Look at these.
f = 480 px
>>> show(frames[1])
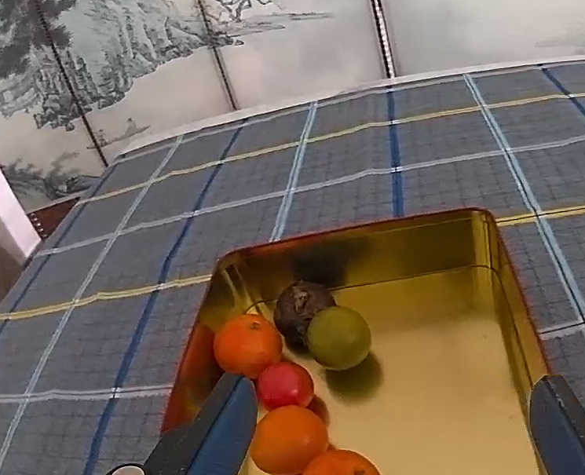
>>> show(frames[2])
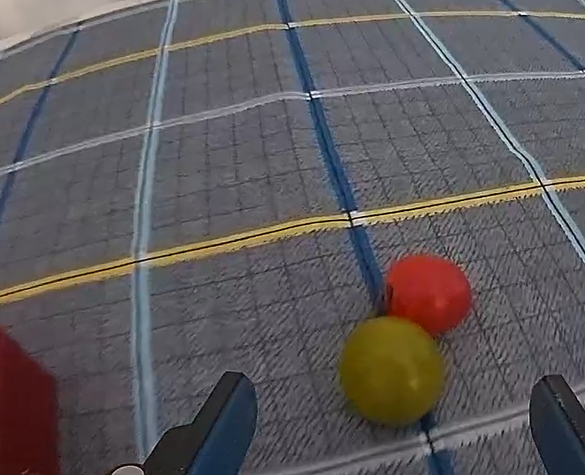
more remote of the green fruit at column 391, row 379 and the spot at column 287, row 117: the spot at column 287, row 117
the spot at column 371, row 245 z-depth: 21.4 cm
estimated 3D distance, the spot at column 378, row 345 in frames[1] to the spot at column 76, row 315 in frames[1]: 28.4 cm
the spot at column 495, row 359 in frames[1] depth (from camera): 24.0 cm
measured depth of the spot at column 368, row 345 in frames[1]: 25.9 cm
